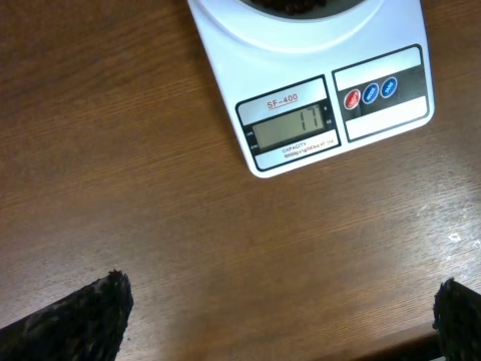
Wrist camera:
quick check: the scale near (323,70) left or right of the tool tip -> Right
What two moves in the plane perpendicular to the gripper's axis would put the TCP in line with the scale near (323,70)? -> 2.5 cm to the right, 4.1 cm up
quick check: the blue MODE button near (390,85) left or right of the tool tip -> Right
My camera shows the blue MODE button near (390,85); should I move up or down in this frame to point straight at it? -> Up
